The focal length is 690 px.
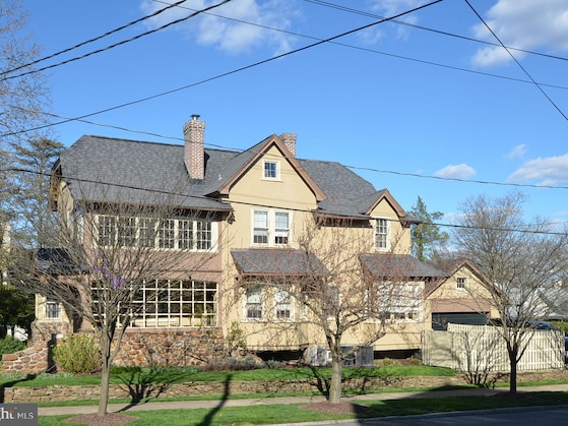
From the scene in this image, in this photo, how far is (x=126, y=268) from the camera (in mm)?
17307

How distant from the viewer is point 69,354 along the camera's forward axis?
73.7ft

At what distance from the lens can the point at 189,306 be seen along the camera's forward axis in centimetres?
2901

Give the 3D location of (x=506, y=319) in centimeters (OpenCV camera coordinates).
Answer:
(773, 371, 2374)

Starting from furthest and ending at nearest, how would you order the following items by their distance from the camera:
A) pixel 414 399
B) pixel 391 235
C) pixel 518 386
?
pixel 391 235
pixel 518 386
pixel 414 399

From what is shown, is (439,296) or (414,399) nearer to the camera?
(414,399)

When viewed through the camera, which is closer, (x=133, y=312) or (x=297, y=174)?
(x=133, y=312)

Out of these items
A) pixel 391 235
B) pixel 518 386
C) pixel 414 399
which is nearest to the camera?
pixel 414 399

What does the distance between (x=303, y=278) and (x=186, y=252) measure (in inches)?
148

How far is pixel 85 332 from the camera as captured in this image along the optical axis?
81.0 ft

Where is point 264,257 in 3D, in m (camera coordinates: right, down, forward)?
(-0.75, 1.73, 26.64)

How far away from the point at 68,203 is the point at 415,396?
50.0 ft

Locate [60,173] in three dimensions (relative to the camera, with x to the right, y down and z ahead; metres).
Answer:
(-9.71, -1.72, 29.97)

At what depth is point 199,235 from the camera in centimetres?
2883

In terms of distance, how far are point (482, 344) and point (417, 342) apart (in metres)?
3.33

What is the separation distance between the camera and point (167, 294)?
27.8m

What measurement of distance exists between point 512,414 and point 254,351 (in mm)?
11145

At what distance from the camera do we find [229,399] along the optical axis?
2140 cm

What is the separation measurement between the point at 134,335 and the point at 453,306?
18450 mm

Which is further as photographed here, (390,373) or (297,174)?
(297,174)

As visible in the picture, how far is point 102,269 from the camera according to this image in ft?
57.0

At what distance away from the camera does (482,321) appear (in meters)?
38.7

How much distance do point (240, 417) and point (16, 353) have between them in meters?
8.95
